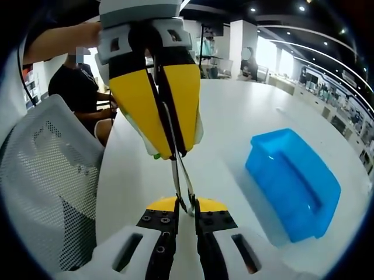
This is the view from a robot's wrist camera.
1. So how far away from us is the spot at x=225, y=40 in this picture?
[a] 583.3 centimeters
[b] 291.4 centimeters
[b]
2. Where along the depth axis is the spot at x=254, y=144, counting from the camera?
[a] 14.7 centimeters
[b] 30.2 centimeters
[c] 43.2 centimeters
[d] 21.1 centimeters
[a]
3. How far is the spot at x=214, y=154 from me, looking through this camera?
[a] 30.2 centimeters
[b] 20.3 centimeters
[b]
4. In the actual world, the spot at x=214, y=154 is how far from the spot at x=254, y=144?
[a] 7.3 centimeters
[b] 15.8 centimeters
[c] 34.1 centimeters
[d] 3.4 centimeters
[a]
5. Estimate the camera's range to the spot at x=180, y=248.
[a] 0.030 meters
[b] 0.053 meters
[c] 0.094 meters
[c]
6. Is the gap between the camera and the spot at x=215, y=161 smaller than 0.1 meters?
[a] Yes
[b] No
[b]
